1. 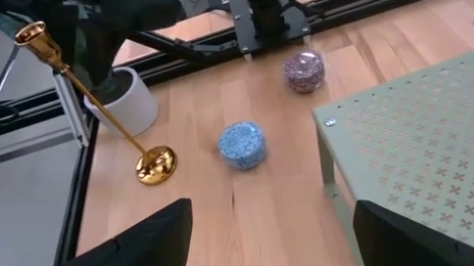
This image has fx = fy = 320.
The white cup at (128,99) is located 0.44 m from the end effector's fingertips.
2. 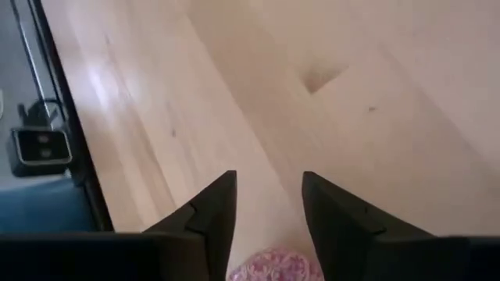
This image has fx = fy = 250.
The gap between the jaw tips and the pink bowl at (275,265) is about 0.08 m.
